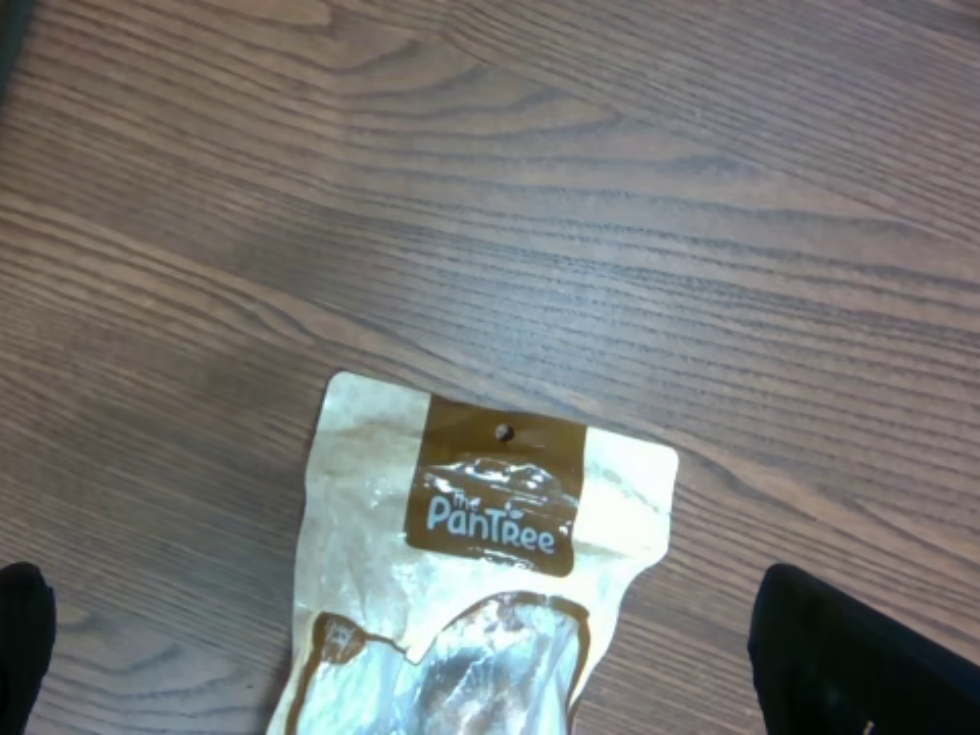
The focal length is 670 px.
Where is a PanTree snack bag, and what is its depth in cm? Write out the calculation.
Location: (486, 513)
Edge pixels: (298, 552), (620, 600)
Apparent size = √((620 − 298)² + (600 − 552)²) = 326 px
True size ≈ 13.8 cm
Depth = focal length × true size / apparent size = 670 × 13.8 / 326 = 28.4 cm
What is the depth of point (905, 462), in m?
0.290
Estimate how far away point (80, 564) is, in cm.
29.1
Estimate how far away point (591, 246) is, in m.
0.287
